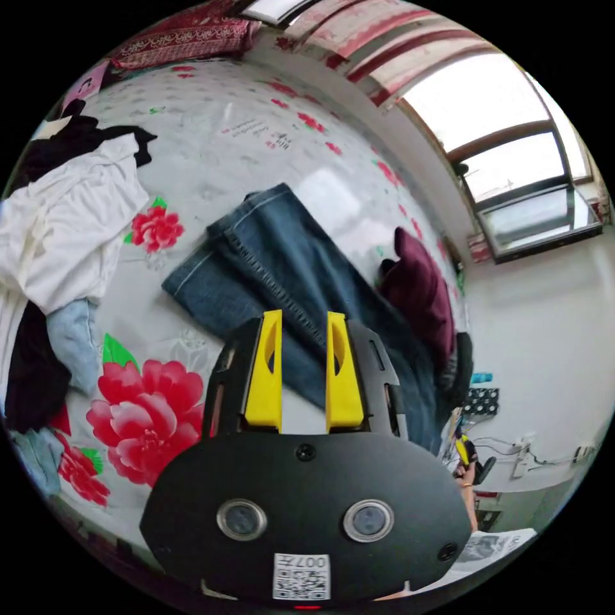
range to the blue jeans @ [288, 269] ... 27.1 cm.
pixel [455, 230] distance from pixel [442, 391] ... 150.4 cm.
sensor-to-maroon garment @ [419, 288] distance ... 34.8 cm.
